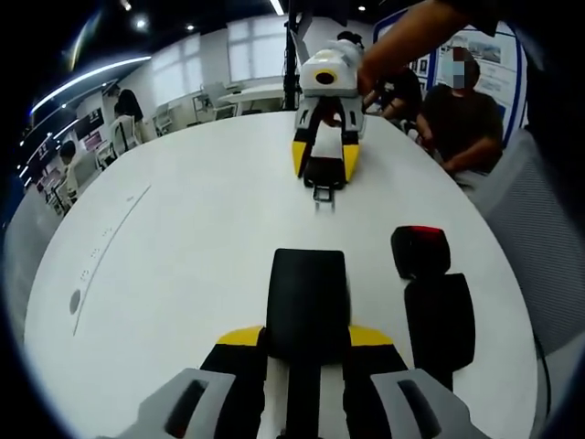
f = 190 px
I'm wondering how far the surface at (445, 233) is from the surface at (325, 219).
about 14.4 cm
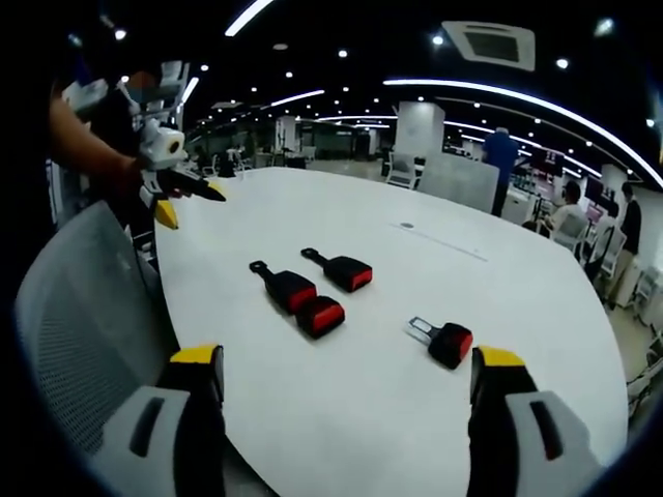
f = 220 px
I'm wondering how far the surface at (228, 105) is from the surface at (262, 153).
about 190.6 cm
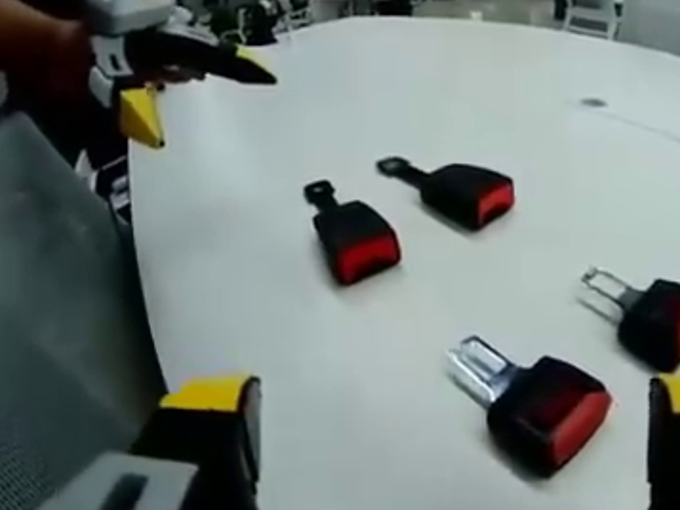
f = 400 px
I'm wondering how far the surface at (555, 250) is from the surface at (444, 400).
about 14.4 cm
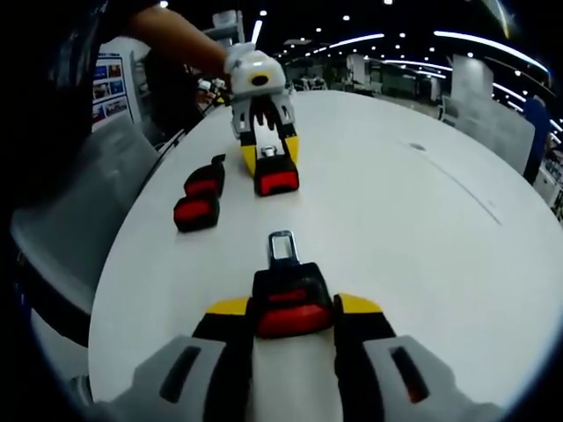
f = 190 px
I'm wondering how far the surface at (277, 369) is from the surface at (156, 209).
about 26.5 cm
